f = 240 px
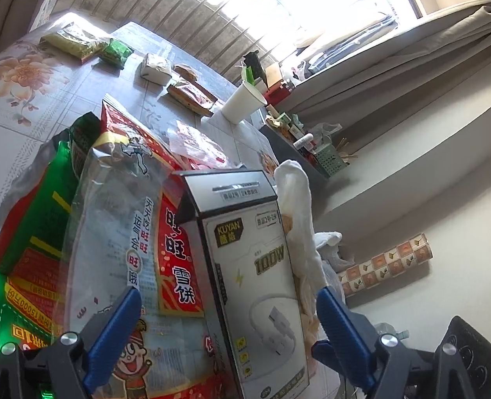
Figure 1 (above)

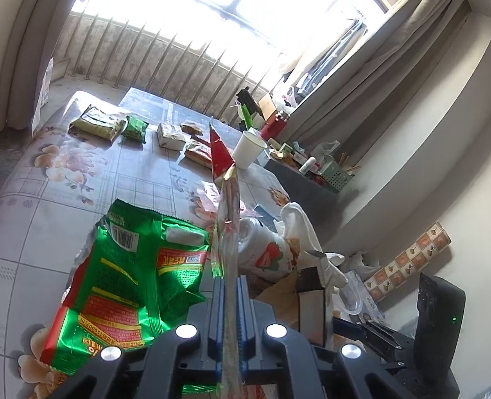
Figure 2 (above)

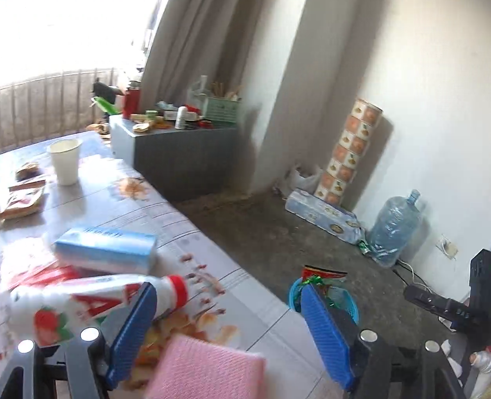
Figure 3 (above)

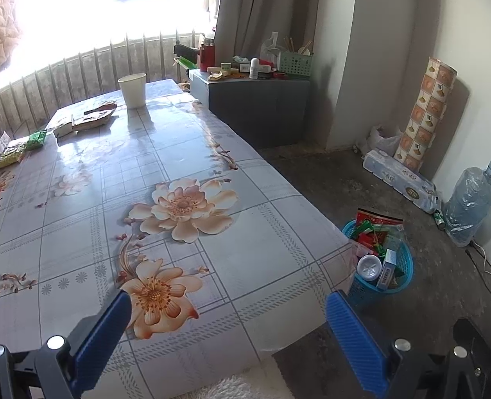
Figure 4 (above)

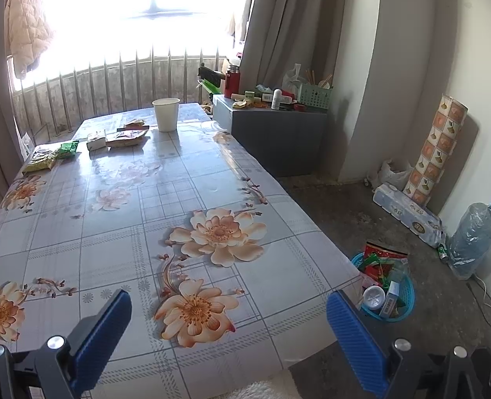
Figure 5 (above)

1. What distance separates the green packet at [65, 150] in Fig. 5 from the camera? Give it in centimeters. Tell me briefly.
Around 47 centimeters.
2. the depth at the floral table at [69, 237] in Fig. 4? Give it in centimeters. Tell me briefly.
Roughly 24 centimeters from the viewpoint.
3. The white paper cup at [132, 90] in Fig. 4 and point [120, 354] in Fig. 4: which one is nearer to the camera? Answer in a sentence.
It's point [120, 354] in Fig. 4.
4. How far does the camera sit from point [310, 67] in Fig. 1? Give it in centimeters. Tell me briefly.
Somewhere near 157 centimeters.
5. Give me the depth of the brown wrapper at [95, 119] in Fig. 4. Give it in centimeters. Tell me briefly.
46 centimeters, roughly.
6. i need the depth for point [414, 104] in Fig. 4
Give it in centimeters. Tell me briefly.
About 120 centimeters.
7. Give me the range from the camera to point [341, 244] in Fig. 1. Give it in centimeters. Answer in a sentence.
That's 170 centimeters.
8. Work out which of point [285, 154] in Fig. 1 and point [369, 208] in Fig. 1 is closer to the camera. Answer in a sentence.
That would be point [285, 154] in Fig. 1.
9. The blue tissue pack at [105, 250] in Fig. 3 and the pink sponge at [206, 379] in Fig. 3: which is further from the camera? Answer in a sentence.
It would be the blue tissue pack.
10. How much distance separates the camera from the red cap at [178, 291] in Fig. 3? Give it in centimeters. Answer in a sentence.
The depth is 25 centimeters.
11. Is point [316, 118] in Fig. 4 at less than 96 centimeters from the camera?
No.
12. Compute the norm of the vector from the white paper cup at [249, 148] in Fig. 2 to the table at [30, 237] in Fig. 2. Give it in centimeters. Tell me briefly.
Close to 52 centimeters.
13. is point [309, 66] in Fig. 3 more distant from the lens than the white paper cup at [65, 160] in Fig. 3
Yes.
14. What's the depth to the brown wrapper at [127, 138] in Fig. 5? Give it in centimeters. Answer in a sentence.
I'd say 53 centimeters.
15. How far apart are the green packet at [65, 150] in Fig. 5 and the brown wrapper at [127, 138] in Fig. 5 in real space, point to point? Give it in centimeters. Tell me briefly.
17 centimeters or so.
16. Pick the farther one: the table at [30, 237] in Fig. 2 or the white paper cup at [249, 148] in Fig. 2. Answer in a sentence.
The more distant is the white paper cup.
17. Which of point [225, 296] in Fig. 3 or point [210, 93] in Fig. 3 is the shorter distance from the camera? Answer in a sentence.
Point [225, 296] in Fig. 3 is the nearer one.
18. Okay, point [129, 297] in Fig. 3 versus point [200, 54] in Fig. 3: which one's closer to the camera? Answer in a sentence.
It looks like point [129, 297] in Fig. 3 is nearer.
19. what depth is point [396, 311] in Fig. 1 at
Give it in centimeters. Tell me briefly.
130 centimeters, roughly.
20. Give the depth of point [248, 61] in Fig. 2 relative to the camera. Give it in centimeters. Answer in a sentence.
I'd estimate 200 centimeters.
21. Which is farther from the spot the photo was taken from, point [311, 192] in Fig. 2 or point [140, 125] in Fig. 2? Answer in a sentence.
Point [311, 192] in Fig. 2 is deeper.
